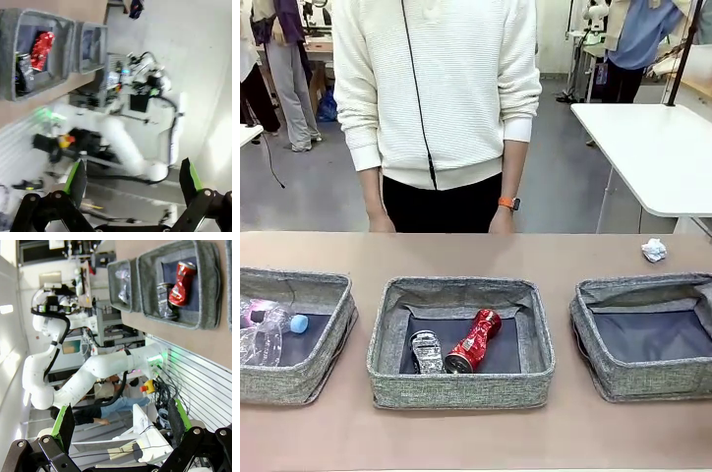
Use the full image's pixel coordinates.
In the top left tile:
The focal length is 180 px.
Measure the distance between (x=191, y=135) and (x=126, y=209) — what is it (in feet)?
6.66

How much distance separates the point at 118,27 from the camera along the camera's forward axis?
3336 millimetres

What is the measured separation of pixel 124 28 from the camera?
10.889ft

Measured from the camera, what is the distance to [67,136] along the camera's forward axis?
1.07 m

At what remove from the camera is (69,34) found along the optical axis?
1.763 feet

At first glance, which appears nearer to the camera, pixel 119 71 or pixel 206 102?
pixel 119 71

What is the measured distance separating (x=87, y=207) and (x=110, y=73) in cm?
146.1

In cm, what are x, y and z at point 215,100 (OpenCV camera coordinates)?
(200.0, -32.2, 311.7)

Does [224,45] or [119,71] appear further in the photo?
[224,45]

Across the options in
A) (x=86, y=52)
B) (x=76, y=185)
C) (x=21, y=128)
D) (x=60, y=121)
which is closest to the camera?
(x=76, y=185)

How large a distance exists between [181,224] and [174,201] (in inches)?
139.14

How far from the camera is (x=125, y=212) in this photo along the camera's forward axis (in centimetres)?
278.1

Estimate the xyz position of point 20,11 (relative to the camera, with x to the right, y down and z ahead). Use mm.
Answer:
(-201, -218, 280)

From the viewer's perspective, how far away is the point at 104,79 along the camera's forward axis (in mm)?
1906

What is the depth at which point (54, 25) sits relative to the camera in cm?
51.2

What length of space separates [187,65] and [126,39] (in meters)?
1.33

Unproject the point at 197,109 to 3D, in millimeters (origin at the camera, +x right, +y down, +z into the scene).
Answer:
(1662, -137, 3293)

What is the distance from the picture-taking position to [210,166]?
2642 millimetres

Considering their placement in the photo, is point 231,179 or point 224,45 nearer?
point 231,179

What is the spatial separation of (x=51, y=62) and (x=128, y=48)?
3.13 metres

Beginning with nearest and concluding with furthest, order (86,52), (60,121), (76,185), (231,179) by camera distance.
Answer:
(76,185) < (86,52) < (60,121) < (231,179)

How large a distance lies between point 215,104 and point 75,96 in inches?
105.89

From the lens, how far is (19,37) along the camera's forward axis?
388 mm
